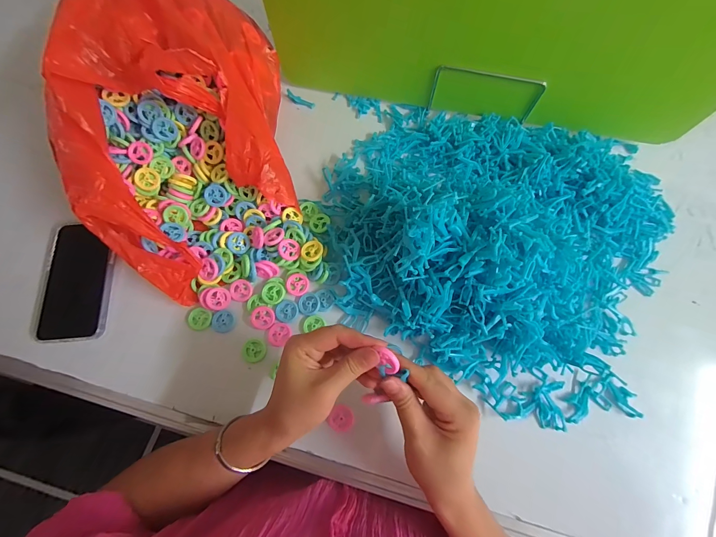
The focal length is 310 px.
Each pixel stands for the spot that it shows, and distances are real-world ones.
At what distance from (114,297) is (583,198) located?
66.8 centimetres

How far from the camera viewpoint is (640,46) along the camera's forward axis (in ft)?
1.417

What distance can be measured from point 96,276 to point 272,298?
0.240 m

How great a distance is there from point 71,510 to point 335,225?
39.0 centimetres

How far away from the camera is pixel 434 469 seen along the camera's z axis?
263 millimetres

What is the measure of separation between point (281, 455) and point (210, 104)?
427 millimetres

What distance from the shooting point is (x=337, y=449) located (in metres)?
0.369

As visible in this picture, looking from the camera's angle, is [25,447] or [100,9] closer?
[100,9]

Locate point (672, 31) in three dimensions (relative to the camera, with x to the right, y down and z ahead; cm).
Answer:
(40.7, -30.8, 40.5)

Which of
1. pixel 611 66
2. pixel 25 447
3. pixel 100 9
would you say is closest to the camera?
pixel 100 9

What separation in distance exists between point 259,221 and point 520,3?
0.533 meters

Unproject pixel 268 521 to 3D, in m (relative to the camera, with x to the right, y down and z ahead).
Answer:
(-0.077, 0.218, 0.268)

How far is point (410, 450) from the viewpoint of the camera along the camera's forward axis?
27.0cm

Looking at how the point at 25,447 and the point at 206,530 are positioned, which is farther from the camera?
the point at 25,447

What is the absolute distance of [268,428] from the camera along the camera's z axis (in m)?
0.278

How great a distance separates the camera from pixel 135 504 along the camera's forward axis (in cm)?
29.5

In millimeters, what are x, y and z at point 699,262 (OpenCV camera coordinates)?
(479, -8, 437)

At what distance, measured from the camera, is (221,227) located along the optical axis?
43.0 centimetres

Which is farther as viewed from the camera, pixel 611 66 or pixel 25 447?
pixel 25 447

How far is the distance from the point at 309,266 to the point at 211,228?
154 mm

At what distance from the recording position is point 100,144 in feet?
1.123

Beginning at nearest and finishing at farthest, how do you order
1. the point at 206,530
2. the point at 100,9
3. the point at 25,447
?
the point at 206,530
the point at 100,9
the point at 25,447

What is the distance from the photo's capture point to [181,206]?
420mm
